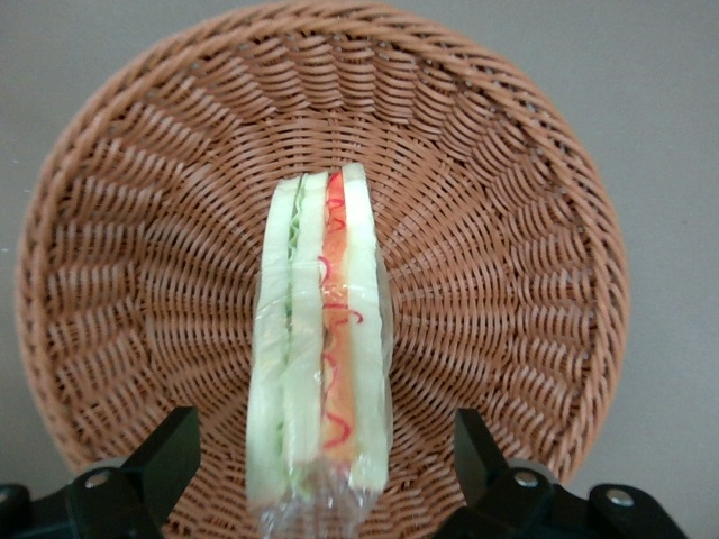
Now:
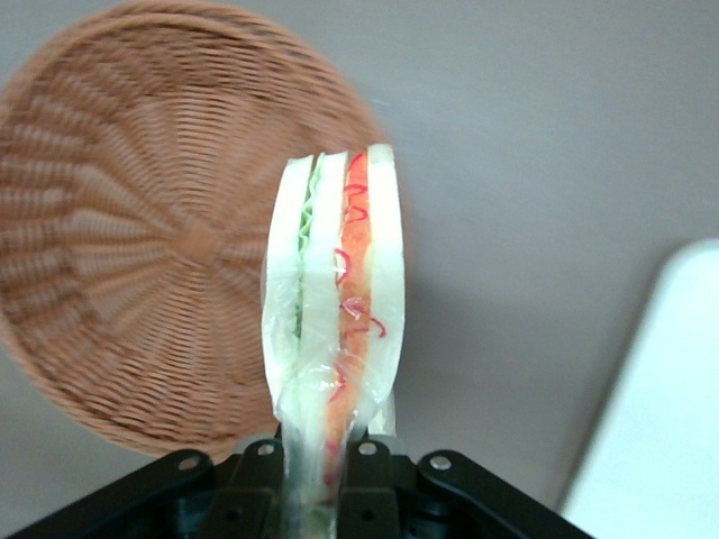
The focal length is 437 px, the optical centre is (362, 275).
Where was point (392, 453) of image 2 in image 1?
on the gripper
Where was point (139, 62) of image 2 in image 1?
[334, 74]
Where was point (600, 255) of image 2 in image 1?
out of view
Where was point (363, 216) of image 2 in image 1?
moved
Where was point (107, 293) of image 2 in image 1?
[176, 334]
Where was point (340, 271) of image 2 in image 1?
moved
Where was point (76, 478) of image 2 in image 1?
out of view
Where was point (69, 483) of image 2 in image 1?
out of view
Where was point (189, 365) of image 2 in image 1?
hidden
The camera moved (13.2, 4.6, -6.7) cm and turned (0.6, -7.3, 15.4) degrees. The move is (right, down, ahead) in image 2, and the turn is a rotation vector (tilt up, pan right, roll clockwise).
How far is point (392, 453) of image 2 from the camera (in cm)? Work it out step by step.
Match in image 1: it moves with the camera, so can't triangulate
Estimated depth ≈ 12.1 cm
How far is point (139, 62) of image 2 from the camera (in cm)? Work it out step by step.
Match in image 1: (334, 74)
Lens distortion: small
With the camera's turn undone = (334, 74) rotated by (-0.6, 7.3, -15.4) degrees = (338, 88)
Shift in x = 338 − 139 = 199 px
Pixels from centre = 338 − 362 = -24 px
Depth = (focal length × move right − pixels from centre × move ahead) ÷ shift = (437 × 13.2 − (-24) × (-6.7)) ÷ 199 = (5768.4 − 160.8) ÷ 199 = 5607.6 ÷ 199 = 28.2 cm
